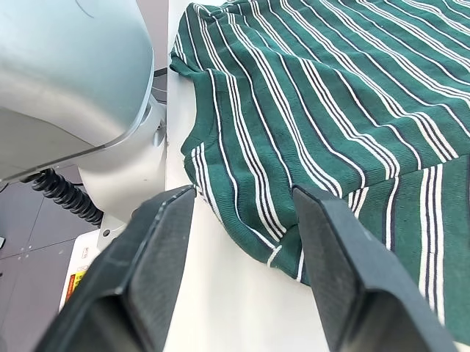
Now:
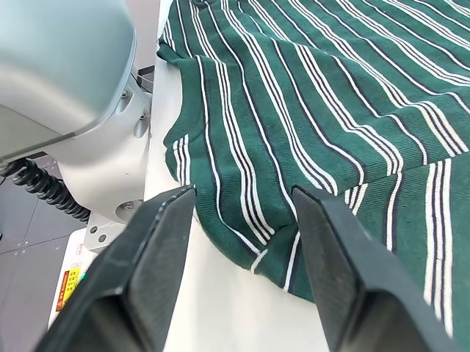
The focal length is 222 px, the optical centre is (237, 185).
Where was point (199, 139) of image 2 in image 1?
[214, 147]
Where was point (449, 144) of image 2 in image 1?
[440, 151]
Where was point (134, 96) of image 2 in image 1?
[152, 108]
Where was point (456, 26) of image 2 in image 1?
[448, 40]
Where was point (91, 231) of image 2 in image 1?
[104, 234]
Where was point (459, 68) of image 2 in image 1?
[450, 80]
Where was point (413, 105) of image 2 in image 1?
[408, 116]
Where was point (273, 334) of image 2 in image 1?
[288, 320]
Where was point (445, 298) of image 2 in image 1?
[437, 287]
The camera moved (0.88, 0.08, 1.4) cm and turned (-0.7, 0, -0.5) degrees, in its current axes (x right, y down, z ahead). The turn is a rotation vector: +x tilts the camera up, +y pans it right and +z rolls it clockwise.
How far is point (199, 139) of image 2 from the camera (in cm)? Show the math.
Match in image 1: (214, 147)
Lens distortion: small
Without the rotation = (214, 147) rotated by (0.7, 0, 0.5) degrees = (214, 144)
Disparity in x = 214 - 199 = 15 px
Pixels from centre = 214 - 237 = -23 px
Depth = (focal length * move right - pixels from centre * move ahead) / disparity = (222 * 0.88 - (-23) * 1.4) / 15 = (195.36 - (-32.2)) / 15 = 227.56 / 15 = 15.2 cm
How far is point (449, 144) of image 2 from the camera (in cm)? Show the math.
Match in image 1: (440, 151)
Lens distortion: small
Without the rotation = (440, 151) rotated by (0.7, 0, 0.5) degrees = (441, 150)
Disparity in x = 441 - 449 = -8 px, too small to triangulate
Depth ~ 11.1 cm
